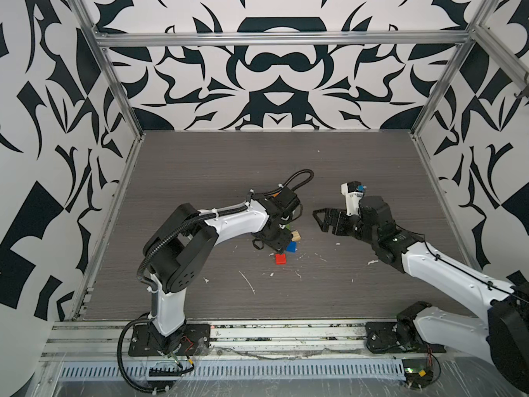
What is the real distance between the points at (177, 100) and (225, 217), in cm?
74.9
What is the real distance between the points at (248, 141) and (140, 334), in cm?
75.6
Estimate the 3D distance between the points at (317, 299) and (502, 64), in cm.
82.0
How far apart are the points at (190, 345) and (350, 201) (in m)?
0.536
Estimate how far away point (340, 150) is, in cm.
119.5
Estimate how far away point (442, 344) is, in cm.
59.1
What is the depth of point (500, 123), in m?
0.840
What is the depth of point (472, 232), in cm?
95.8
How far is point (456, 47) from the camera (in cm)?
98.7
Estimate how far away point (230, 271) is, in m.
0.878
